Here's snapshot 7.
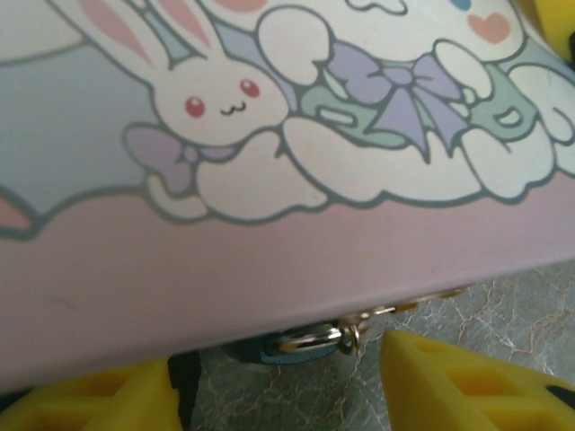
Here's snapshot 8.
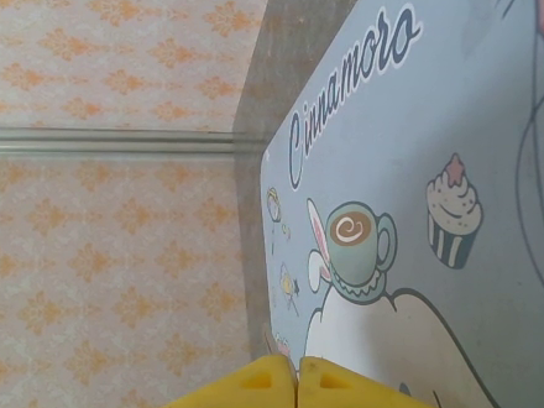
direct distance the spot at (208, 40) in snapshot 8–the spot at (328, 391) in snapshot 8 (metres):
0.574
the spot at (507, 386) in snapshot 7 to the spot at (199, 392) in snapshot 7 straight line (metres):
0.071
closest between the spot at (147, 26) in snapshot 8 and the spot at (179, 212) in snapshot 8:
spot at (147, 26) in snapshot 8
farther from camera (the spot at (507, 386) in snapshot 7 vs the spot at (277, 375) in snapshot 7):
spot at (277, 375) in snapshot 7
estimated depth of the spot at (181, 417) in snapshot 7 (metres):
0.081
